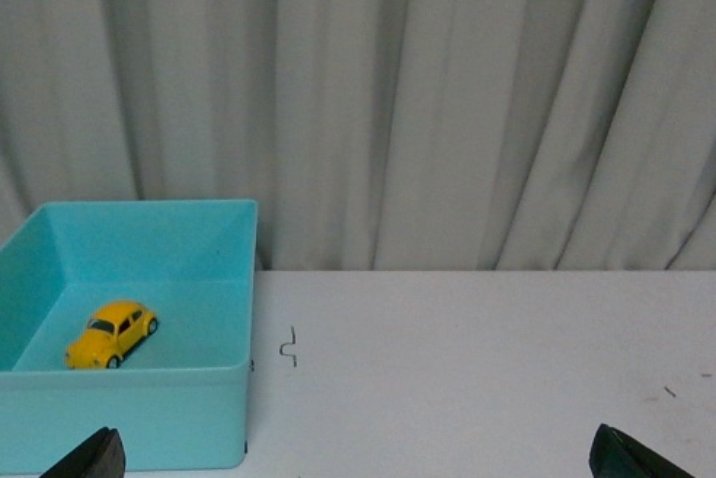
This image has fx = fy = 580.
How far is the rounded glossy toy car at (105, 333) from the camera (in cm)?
51.3
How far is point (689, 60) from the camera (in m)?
0.55
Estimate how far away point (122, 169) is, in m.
0.60
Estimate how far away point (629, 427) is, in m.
0.48
